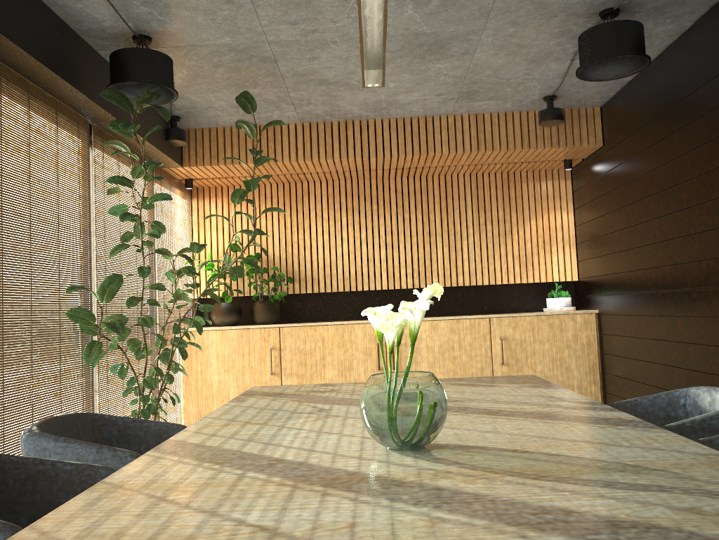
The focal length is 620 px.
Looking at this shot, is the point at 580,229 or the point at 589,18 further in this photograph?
the point at 580,229

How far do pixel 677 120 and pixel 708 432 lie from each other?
11.2ft

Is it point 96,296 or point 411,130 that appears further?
point 411,130

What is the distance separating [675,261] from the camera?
5306mm

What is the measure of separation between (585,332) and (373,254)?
2.76 metres

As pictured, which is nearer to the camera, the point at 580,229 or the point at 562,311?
the point at 562,311

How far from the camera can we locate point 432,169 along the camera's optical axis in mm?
7569

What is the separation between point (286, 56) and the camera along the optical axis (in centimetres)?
512

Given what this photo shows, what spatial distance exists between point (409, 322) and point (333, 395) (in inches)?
59.1

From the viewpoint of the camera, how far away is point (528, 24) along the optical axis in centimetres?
474

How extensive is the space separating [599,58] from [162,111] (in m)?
3.11

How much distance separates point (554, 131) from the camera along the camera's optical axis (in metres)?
6.82

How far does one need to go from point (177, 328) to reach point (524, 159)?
438cm

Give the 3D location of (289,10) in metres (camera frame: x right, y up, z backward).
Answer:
(-0.49, 1.81, -4.34)

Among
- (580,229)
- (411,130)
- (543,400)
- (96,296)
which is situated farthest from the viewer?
(580,229)

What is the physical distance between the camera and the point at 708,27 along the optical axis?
4.63m

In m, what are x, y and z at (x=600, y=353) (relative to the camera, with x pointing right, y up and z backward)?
(2.78, -0.96, -7.19)

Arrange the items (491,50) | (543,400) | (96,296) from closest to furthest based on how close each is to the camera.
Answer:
(543,400) → (96,296) → (491,50)

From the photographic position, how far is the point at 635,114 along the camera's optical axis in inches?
234

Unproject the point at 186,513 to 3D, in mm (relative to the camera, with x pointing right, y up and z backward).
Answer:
(-410, -576, -1475)

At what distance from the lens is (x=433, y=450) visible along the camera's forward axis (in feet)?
6.60

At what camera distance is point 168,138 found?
639 centimetres

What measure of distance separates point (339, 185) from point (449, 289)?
198 cm
